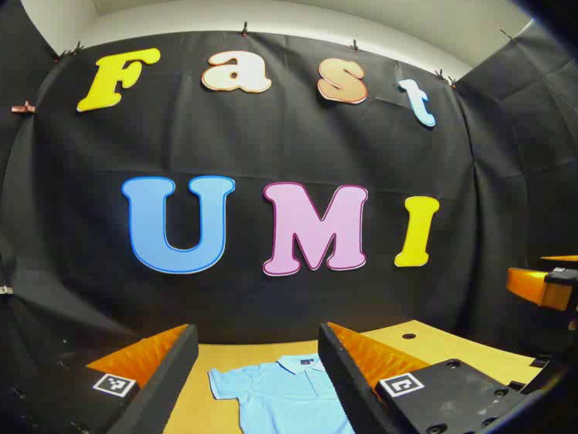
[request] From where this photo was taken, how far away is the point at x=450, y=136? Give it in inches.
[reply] Close to 38.1 in.
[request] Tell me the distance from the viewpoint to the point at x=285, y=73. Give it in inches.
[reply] It's 30.4 in away.
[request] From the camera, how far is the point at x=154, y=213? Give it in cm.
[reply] Roughly 61.2 cm.
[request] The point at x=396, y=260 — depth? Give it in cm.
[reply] That's 85.8 cm.
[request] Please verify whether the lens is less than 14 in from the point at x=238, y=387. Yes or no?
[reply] no
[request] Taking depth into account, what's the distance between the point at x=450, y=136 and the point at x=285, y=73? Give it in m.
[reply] Roughly 0.846 m in a straight line.
